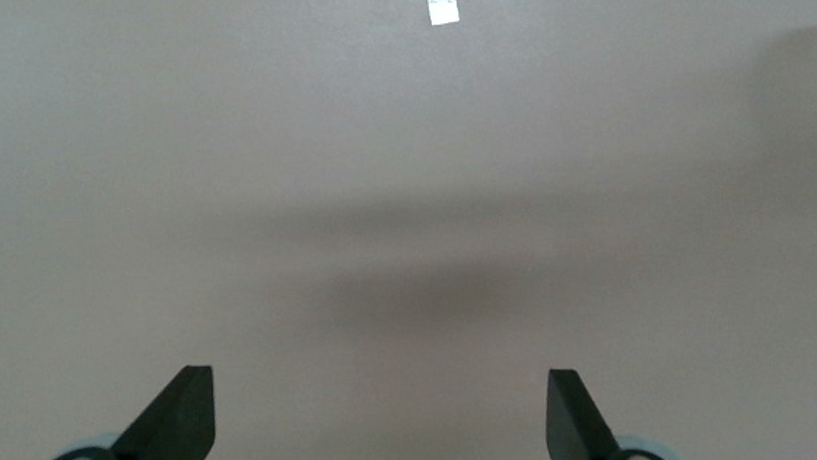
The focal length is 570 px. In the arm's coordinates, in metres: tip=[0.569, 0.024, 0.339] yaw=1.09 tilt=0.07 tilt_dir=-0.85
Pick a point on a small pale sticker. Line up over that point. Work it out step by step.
Small pale sticker: pixel (444, 5)
Where the gripper would land: (417, 175)
Offset right in the picture ≈ 0.027 m
Offset up in the picture ≈ 0.148 m
Picture right, in the arm's axes = (cos(yaw), sin(yaw)) = (cos(1.09), sin(1.09)) = (0.462, 0.887)
Picture up, in the arm's axes = (-sin(yaw), cos(yaw)) = (-0.887, 0.462)
Move = offset right · picture right + offset up · picture up = 0.027 · (0.462, 0.887) + 0.148 · (-0.887, 0.462) = (-0.119, 0.092) m
Target = tip + move = (0.569, 0.024) + (-0.119, 0.092) = (0.450, 0.116) m
Length of the move = √((-0.119)² + 0.092²) = 0.150 m
Already lined up (within 0.02 m)? 0.150 ≥ 0.02, so no
